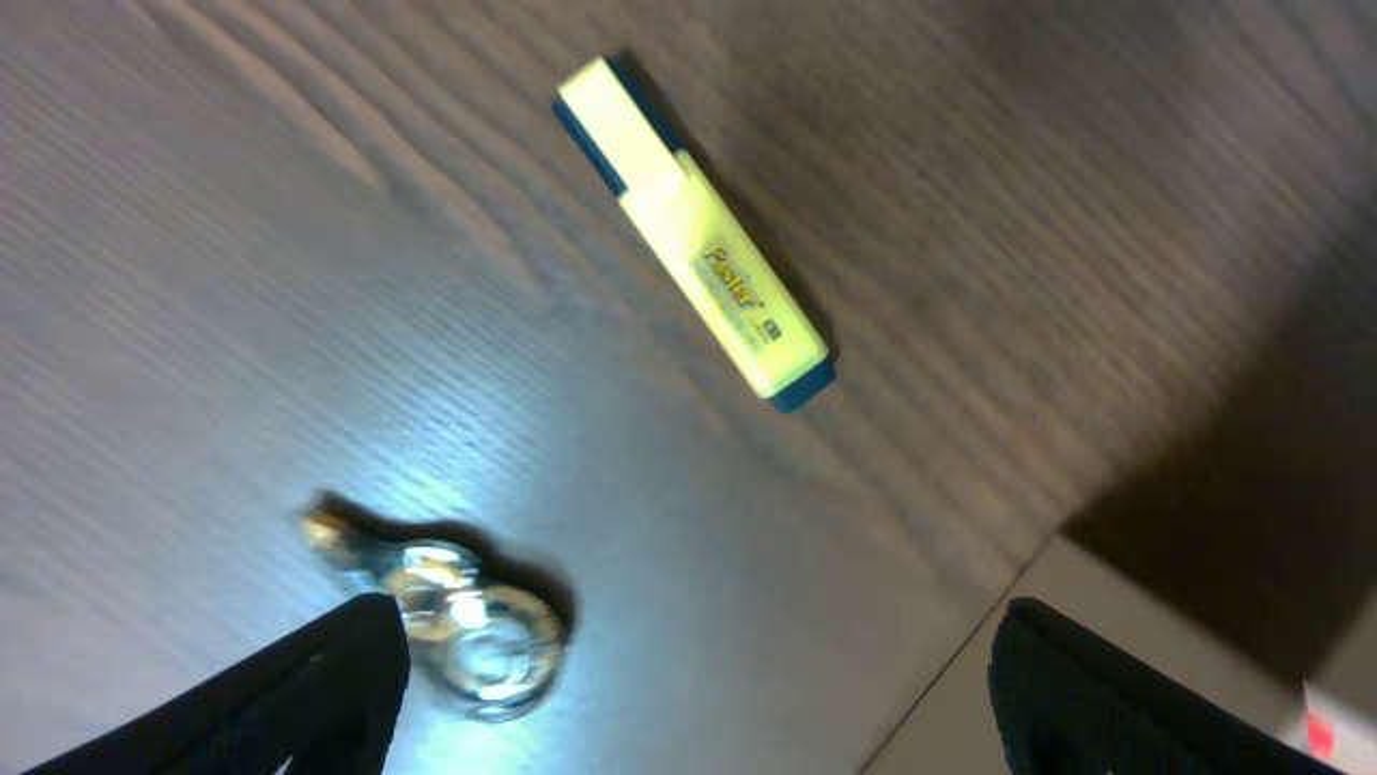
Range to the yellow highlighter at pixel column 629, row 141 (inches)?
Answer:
7.7 inches
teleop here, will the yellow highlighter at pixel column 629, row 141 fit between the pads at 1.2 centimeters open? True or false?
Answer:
false
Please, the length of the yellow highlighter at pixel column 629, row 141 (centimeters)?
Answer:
11.5 centimeters
